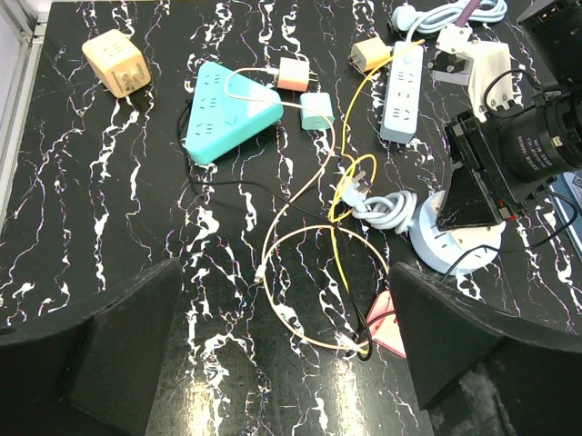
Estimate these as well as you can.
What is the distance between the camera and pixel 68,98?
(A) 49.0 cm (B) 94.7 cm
(A) 49.0 cm

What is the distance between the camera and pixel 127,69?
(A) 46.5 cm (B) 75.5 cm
(A) 46.5 cm

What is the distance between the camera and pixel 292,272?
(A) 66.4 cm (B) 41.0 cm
(B) 41.0 cm

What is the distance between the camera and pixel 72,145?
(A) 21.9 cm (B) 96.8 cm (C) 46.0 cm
(C) 46.0 cm

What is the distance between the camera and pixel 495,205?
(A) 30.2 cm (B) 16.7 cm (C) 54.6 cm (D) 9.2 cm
(A) 30.2 cm

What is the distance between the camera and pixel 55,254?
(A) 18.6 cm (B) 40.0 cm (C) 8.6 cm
(B) 40.0 cm

